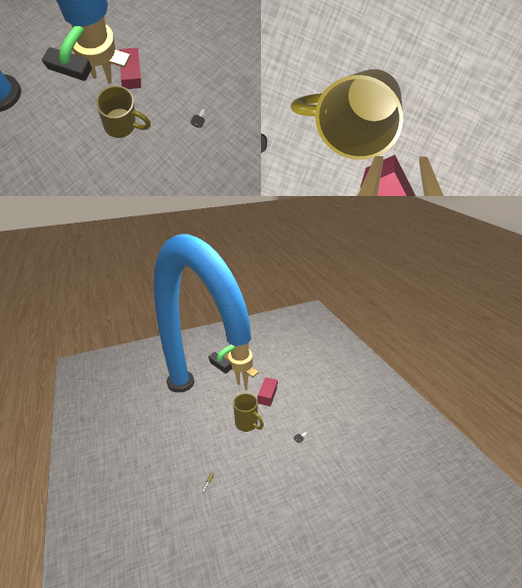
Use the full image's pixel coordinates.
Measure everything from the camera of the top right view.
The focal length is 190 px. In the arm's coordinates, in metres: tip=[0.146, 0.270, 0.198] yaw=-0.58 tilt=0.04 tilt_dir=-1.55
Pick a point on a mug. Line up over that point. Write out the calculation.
Mug: at (357, 114)
Going straight down, the gripper lands at: (399, 113)
Error right in the picture ≈ -0.054 m
Error up in the picture ≈ 0.000 m
Picture right, in the arm's axes = (cos(yaw), sin(yaw)) = (cos(-0.58), sin(-0.58)) = (0.836, -0.548)
Picture up, in the arm's axes = (-sin(yaw), cos(yaw)) = (0.548, 0.836)
Move = error right × picture right + error up × picture up = -0.054 × (0.836, -0.548) + 0.000 × (0.548, 0.836) = (-0.045, 0.030) m
Target = tip + move = (0.146, 0.270) + (-0.045, 0.030) = (0.101, 0.300) m
Distance to move = √((-0.045)² + 0.030²) = 0.054 m
Lined up before the move (within 0.02 m)? 0.054 ≥ 0.02, so no
